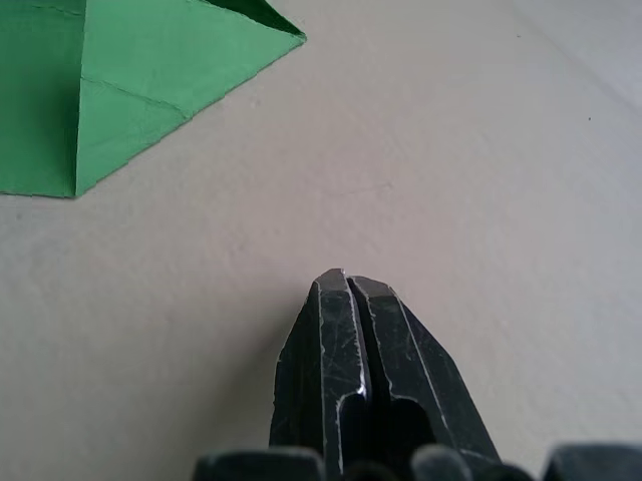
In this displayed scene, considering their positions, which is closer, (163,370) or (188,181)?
(163,370)

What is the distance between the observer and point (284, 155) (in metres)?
0.12

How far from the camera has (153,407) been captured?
0.09 metres

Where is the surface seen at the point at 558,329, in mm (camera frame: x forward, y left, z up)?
(113, -70, -27)

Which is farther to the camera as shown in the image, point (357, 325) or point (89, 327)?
point (89, 327)

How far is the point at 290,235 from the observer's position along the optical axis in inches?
4.45

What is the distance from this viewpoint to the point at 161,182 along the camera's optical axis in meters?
0.11

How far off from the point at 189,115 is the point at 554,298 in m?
0.13

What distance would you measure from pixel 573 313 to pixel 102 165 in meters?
0.14

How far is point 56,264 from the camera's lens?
0.10 m

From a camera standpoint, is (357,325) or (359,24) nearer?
(357,325)

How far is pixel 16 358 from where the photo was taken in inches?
3.42

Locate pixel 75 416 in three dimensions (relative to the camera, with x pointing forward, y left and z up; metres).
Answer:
(0.084, 0.053, -0.039)

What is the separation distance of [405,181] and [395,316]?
0.07 meters

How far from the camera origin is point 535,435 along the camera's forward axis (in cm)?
10.0

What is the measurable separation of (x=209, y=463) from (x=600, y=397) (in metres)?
0.11

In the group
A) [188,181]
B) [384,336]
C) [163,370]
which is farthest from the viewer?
[188,181]

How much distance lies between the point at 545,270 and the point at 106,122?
140 millimetres

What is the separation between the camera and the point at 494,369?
0.347 feet

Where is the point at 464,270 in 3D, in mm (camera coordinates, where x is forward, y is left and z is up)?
(118, -44, -10)

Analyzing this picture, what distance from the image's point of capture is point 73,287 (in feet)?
0.32

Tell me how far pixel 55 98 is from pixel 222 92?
4.9cm

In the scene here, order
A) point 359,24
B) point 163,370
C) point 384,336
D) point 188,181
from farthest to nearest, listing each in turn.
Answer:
point 359,24, point 188,181, point 163,370, point 384,336
